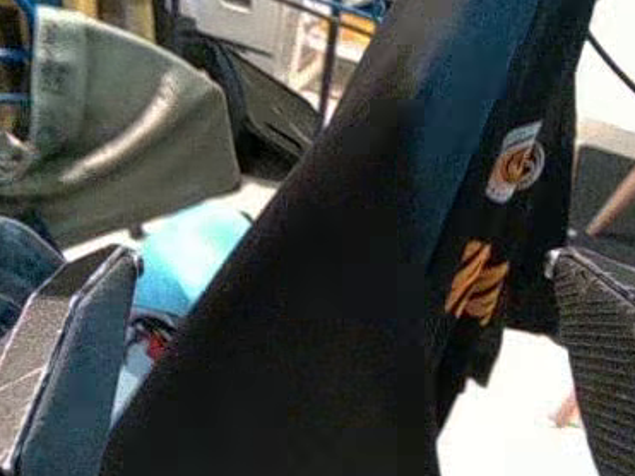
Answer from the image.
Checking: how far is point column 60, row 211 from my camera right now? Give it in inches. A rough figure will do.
I'd say 17 in.
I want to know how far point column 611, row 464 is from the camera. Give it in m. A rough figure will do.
About 0.10 m.
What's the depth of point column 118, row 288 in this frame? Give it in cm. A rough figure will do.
The camera is 10 cm from point column 118, row 288.
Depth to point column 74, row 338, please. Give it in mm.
Approximately 82 mm.
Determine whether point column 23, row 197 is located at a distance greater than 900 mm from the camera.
nope
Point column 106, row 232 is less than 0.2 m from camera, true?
nope
